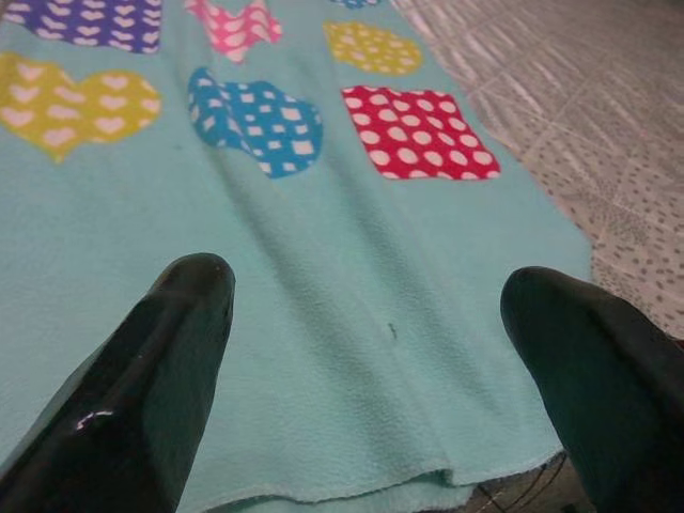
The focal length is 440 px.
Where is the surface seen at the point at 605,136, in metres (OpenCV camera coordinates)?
(0.324, -0.150, 0.532)

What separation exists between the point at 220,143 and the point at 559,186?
32.7 cm

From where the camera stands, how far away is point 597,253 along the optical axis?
374mm

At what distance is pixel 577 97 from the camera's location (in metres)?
0.593

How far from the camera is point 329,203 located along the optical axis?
1.036 feet

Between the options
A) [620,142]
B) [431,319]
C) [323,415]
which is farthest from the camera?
[620,142]

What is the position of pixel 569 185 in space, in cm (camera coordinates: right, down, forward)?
(22.8, -7.3, 43.7)

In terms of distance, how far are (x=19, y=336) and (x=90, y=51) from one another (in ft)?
0.934

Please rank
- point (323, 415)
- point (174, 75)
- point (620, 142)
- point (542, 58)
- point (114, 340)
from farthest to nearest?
1. point (542, 58)
2. point (620, 142)
3. point (174, 75)
4. point (323, 415)
5. point (114, 340)

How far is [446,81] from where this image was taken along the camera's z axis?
51.6 cm

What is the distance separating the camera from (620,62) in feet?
2.474

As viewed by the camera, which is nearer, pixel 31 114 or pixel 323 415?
pixel 323 415

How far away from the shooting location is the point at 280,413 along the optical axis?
206 millimetres

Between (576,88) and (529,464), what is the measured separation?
1.912 feet

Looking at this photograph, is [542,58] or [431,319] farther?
[542,58]

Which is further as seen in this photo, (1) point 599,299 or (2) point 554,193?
(2) point 554,193

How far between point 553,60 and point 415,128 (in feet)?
1.331

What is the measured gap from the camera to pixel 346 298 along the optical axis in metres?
0.259

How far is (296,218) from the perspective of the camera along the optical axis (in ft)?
0.973

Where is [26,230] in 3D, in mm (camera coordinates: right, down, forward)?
(-180, -15, 241)

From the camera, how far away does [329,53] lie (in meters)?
0.487

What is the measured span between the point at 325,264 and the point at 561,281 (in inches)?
7.77

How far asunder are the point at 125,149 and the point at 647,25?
3.994ft
